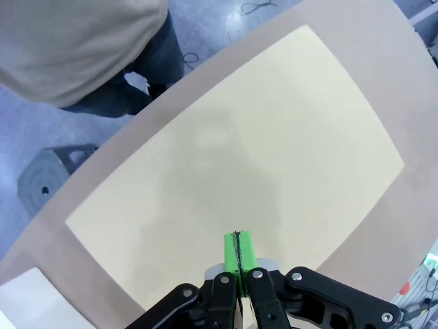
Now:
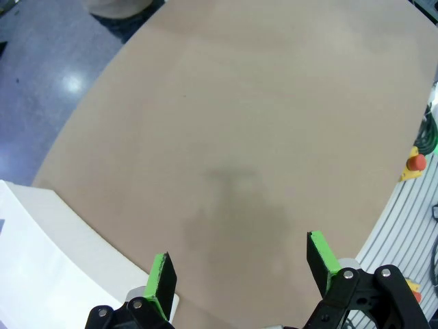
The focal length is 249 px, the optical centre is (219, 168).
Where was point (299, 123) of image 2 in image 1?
[323, 265]
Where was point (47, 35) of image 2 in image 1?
out of view
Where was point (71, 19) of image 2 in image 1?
out of view
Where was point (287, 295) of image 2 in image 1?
out of view
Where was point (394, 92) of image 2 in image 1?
[413, 234]
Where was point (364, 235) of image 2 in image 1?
out of view
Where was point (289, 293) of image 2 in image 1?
out of view
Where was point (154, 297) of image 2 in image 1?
on the gripper
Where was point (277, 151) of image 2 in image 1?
hidden
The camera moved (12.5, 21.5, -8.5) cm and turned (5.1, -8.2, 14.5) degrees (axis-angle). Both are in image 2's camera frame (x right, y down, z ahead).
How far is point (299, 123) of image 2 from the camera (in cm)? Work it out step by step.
Same point in image 1: (323, 265)
Lens distortion: too large to triangulate
Estimated depth ≈ 41.2 cm
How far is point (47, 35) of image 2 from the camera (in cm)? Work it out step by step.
Same point in image 1: out of view, so can't triangulate
Estimated depth ≈ 155.7 cm
